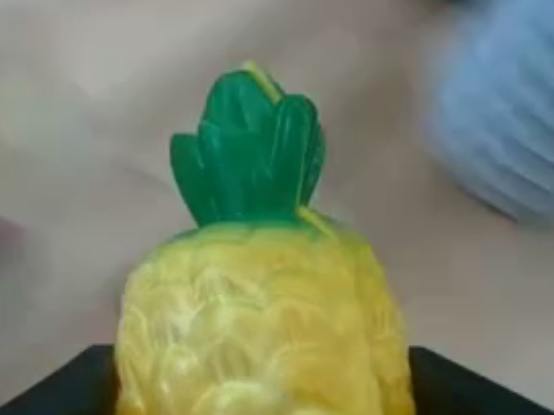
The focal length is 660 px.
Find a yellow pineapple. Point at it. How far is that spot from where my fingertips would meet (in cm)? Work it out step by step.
Where the fingertips would meet: pixel (257, 376), depth ≈ 11.0 cm
Yellow pineapple: pixel (264, 403), depth ≈ 8.6 cm
Forward = object depth − fingertip depth = 8.6 − 11.0 = -2.4 cm
Right of the fingertips ≈ -0.1 cm
Down from the fingertips ≈ 0.0 cm
Distance = √(forward² + right² + down²) = √((-2.4)² + (-0.1)² + 0.0²) = 2.4 cm
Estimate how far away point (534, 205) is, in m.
0.370
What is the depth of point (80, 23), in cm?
37.1
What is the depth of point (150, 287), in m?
0.104
